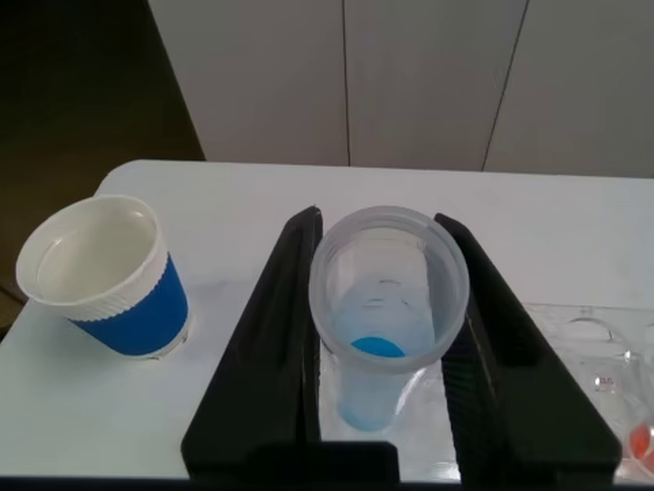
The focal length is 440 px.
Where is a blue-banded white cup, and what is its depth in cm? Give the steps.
Location: (108, 278)
Edges: (42, 222), (188, 315)
Span in the image = sqrt((188 - 42)**2 + (315 - 222)**2) = 173 px
True span ~ 10.4 cm
Distance from the camera = focal length * true span / span in the image = 440 * 10.4 / 173 = 26.5 cm
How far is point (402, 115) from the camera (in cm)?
119.3
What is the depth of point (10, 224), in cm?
147.9
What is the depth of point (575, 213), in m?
0.34
